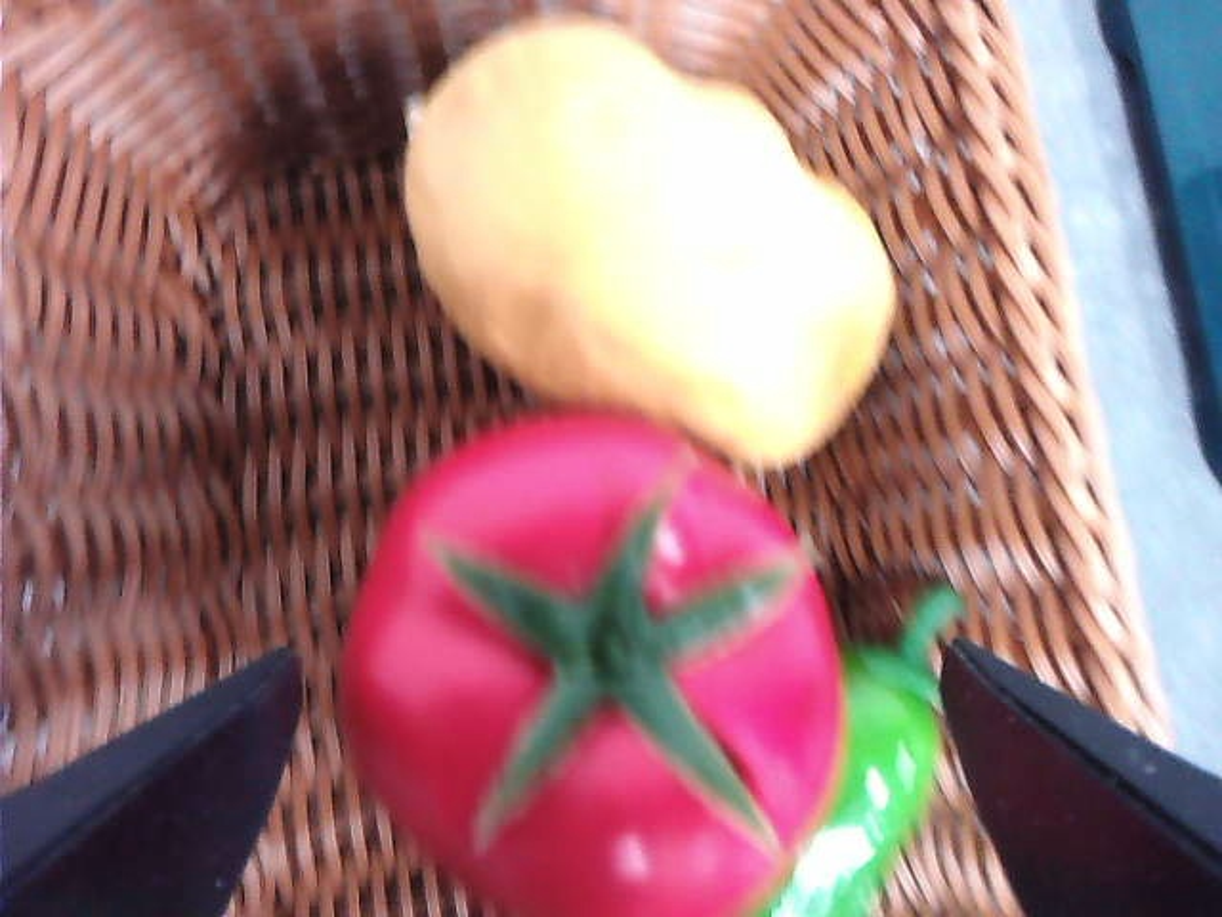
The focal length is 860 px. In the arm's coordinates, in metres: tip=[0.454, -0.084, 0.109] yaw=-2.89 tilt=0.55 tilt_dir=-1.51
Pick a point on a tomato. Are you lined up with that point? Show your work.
Tomato: pixel (592, 673)
Spot straight below the gripper: (632, 668)
Gap right in the image ≈ -0.006 m
Gap up in the image ≈ 0.000 m
Image right, in the arm's axes = (cos(yaw), sin(yaw)) = (cos(-2.89), sin(-2.89)) = (-0.969, -0.249)
Image up, in the arm's axes = (-sin(yaw), cos(yaw)) = (0.249, -0.969)
Move = gap right · image right + gap up · image up = -0.006 · (-0.969, -0.249) + 0.000 · (0.249, -0.969) = (0.006, 0.001) m
Target = tip + move = (0.454, -0.084) + (0.006, 0.001) = (0.460, -0.083) m
Distance to move = √(0.006² + 0.001²) = 0.006 m
Lined up (within 0.02 m)? 0.006 < 0.02, so yes
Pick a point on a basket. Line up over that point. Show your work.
Basket: pixel (235, 363)
Spot straight below the gripper: (632, 668)
Gap right in the image ≈ -0.078 m
Gap up in the image ≈ 0.062 m
Image right, in the arm's axes = (cos(yaw), sin(yaw)) = (cos(-2.89), sin(-2.89)) = (-0.969, -0.249)
Image up, in the arm's axes = (-sin(yaw), cos(yaw)) = (0.249, -0.969)
Move = gap right · image right + gap up · image up = -0.078 · (-0.969, -0.249) + 0.062 · (0.249, -0.969) = (0.091, -0.041) m
Target = tip + move = (0.454, -0.084) + (0.091, -0.041) = (0.545, -0.125) m
Distance to move = √(0.091² + (-0.041)²) = 0.100 m
Lined up before moving (within 0.02 m)? 0.100 ≥ 0.02, so no
